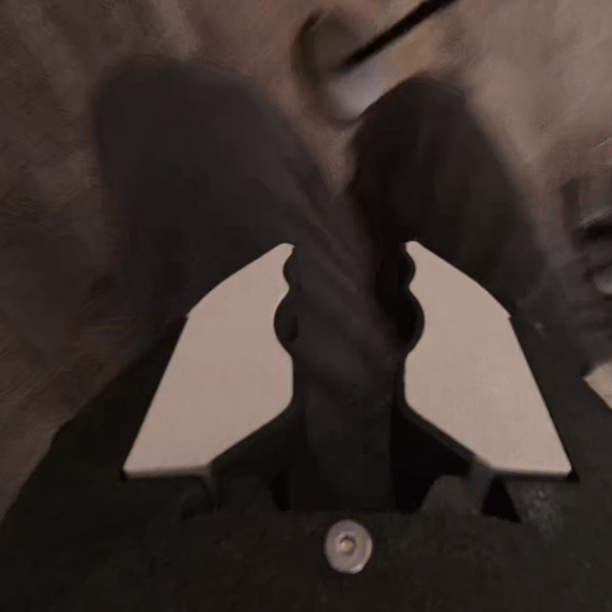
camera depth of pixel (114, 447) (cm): 7
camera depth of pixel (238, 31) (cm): 76
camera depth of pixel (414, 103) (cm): 31
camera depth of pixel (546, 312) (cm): 32
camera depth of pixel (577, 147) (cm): 172
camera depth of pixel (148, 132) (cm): 23
